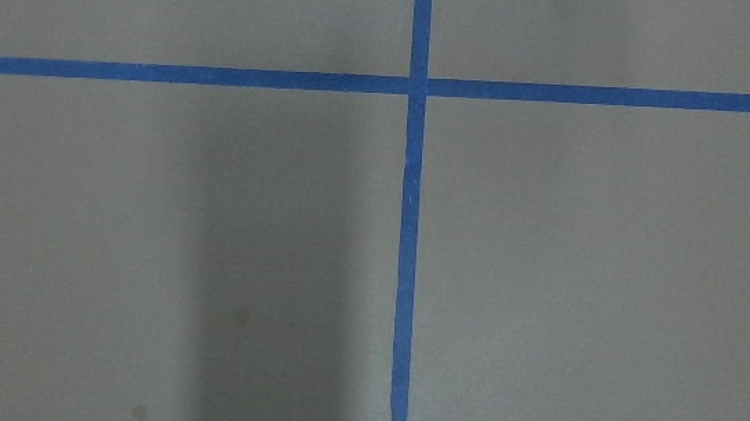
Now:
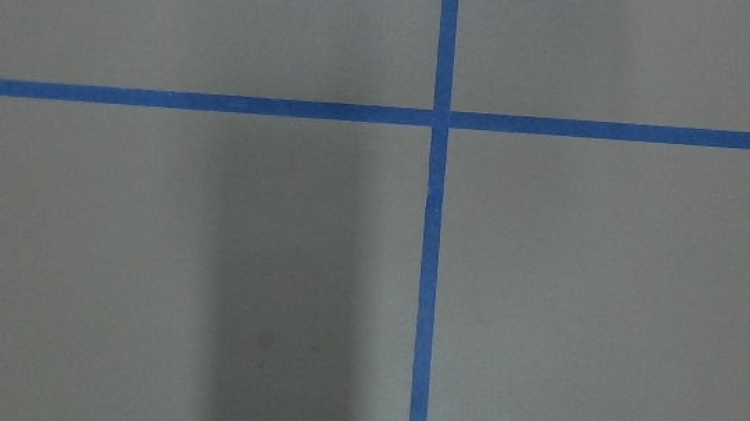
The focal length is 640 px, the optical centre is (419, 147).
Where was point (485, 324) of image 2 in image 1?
[466, 297]
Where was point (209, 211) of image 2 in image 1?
[181, 186]
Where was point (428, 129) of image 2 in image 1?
[404, 97]
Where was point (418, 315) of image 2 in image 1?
[398, 289]
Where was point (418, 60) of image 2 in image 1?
[393, 26]
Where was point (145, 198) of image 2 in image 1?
[116, 174]
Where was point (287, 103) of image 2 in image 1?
[258, 73]
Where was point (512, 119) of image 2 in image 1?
[492, 86]
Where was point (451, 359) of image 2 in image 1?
[433, 333]
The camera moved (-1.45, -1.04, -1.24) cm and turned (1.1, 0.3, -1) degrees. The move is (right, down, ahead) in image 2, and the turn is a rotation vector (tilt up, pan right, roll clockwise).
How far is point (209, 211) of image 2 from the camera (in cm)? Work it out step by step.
Match in image 1: (181, 186)
Lens distortion: small
Corrected for the turn = (181, 186) rotated by (-1.1, -0.3, 1) degrees = (176, 194)
Disparity in x = 176 - 209 = -33 px
Pixels from centre = 176 - 419 = -243 px
Depth = (focal length * move right - pixels from centre * move ahead) / disparity = (640 * (-1.45) - (-243) * (-1.24)) / (-33) = (-928 - 301.32) / (-33) = -1229.32 / (-33) = 37.3 cm
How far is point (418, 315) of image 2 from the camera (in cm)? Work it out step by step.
Match in image 1: (398, 289)
Lens distortion: small
Corrected for the turn = (398, 289) rotated by (-1.1, -0.3, 1) degrees = (392, 302)
Disparity in x = 392 - 418 = -26 px
Pixels from centre = 392 - 419 = -27 px
Depth = (focal length * move right - pixels from centre * move ahead) / disparity = (640 * (-1.45) - (-27) * (-1.24)) / (-26) = (-928 - 33.48) / (-26) = -961.48 / (-26) = 37.0 cm
